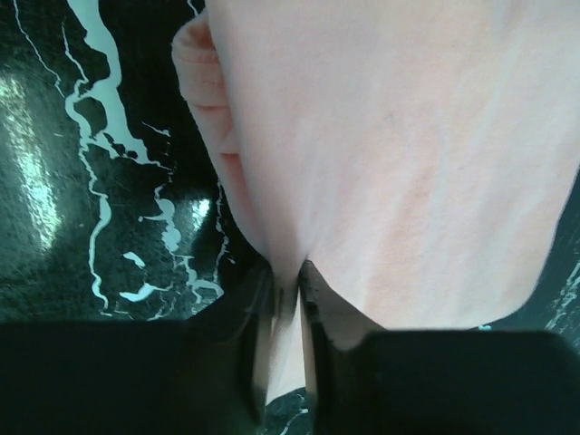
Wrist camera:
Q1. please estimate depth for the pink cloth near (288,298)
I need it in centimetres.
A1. 15.2 centimetres.

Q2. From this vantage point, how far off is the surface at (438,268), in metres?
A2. 0.214 metres.

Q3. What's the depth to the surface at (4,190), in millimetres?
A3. 132 millimetres.

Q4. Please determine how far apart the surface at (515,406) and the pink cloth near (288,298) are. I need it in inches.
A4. 4.9 inches.

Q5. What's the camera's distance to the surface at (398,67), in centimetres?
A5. 15.3 centimetres.

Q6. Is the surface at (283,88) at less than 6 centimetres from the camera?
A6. No.

